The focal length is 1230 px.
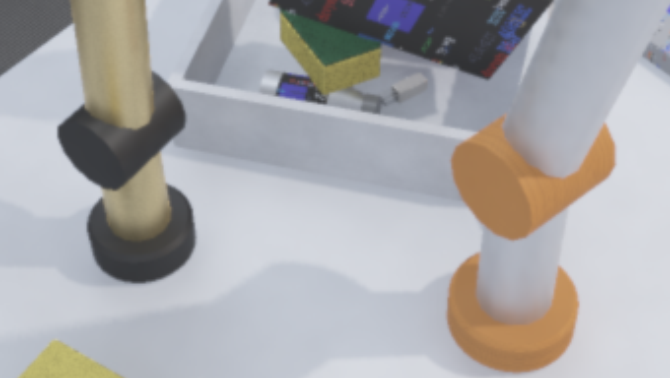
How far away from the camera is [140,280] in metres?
0.989

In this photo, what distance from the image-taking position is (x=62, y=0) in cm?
240.6

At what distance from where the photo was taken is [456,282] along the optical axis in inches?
37.40

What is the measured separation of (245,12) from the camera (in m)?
1.196

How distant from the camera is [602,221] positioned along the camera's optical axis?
1.033 m

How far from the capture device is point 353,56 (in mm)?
1051

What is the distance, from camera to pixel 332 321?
97.0cm

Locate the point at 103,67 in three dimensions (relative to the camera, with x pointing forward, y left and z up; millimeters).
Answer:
(834, 158, 82)

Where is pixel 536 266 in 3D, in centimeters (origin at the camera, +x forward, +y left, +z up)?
(87.2, -14.1, -5.4)

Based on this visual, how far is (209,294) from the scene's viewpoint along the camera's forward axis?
3.244 ft

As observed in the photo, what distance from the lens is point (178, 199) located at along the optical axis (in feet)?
3.307
